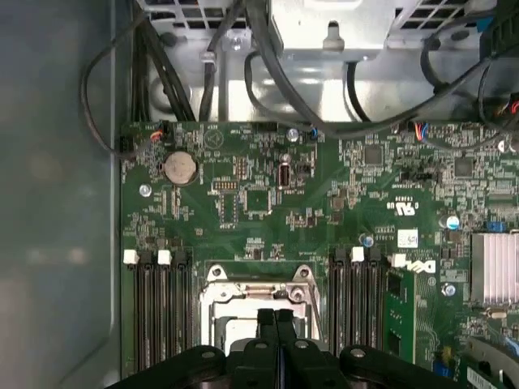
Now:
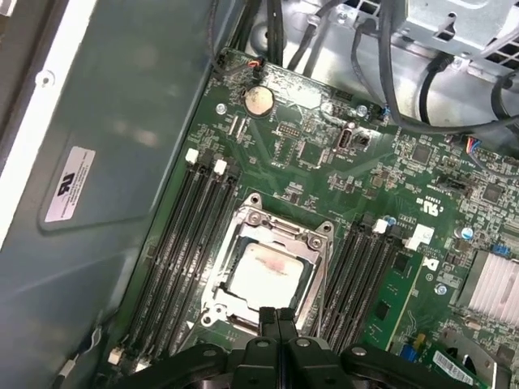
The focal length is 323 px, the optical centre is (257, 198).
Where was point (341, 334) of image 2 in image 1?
hidden
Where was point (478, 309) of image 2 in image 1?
[496, 296]
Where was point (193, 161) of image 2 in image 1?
[134, 262]
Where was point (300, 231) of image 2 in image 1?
[276, 288]
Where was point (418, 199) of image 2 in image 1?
[388, 205]
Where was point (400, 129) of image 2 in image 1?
[340, 139]
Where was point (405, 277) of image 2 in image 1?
[404, 301]
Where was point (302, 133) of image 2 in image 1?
[239, 183]
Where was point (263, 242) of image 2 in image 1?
[241, 316]
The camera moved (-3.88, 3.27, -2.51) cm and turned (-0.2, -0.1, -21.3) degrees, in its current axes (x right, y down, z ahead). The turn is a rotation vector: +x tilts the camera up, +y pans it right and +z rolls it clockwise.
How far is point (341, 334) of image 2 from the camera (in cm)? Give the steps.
In image 1: hidden, so can't triangulate
Estimated depth ≈ 22.9 cm
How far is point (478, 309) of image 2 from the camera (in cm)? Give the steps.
In image 1: (496, 296)
Lens distortion: small
Corrected for the turn = (496, 296) rotated by (0.2, 0.1, 21.3) degrees = (445, 375)
Parallax in y = 375 − 309 = 66 px
Pixels from centre = 375 − 198 = 177 px
Depth = (focal length × move down − pixels from centre × move ahead) / parallax = (323 × 3.27 − 177 × (-2.51)) / 66 = (1056.21 − (-444.27)) / 66 = 1500.48 / 66 = 22.7 cm
